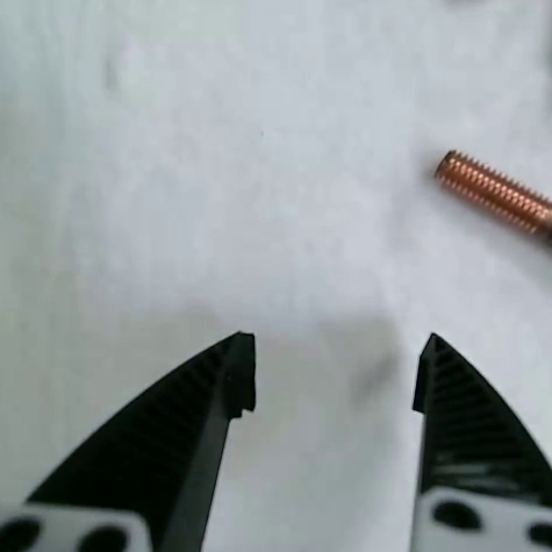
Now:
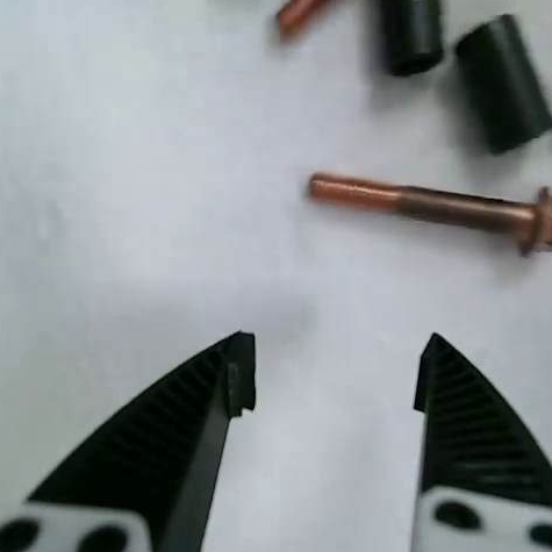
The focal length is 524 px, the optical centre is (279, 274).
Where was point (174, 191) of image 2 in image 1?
[269, 117]
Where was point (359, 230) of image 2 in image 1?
[478, 241]
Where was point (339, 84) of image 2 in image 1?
[516, 64]
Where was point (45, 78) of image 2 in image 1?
out of view
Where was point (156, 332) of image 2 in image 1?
[180, 276]
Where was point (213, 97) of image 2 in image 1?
[358, 25]
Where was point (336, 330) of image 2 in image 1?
[406, 351]
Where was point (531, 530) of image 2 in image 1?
on the gripper
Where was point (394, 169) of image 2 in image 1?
[547, 184]
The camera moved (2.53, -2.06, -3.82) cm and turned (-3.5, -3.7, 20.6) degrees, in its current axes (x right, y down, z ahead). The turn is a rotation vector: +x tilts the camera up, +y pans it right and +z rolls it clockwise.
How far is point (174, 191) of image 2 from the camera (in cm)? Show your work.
Match in image 1: (269, 117)
Lens distortion: small
Without the rotation = (269, 117) rotated by (3.5, 3.7, -20.6) degrees = (241, 90)
Disparity in y = 90 − 191 = -101 px
Pixels from centre = 90 − 274 = -184 px
Depth = (focal length × move down − pixels from centre × move ahead) / disparity = (524 × (-2.06) − (-184) × (-3.82)) / (-101) = (-1079.44 − 702.88) / (-101) = -1782.32 / (-101) = 17.6 cm
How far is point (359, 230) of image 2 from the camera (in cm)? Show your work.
Match in image 1: (478, 241)
Lens distortion: small
Without the rotation = (478, 241) rotated by (3.5, 3.7, -20.6) degrees = (488, 131)
Disparity in x = 488 − 359 = 129 px
Pixels from centre = 488 − 279 = 209 px
Depth = (focal length × move right − pixels from centre × move ahead) / disparity = (524 × 2.53 − 209 × (-3.82)) / 129 = (1325.72 − (-798.38)) / 129 = 2124.1 / 129 = 16.5 cm
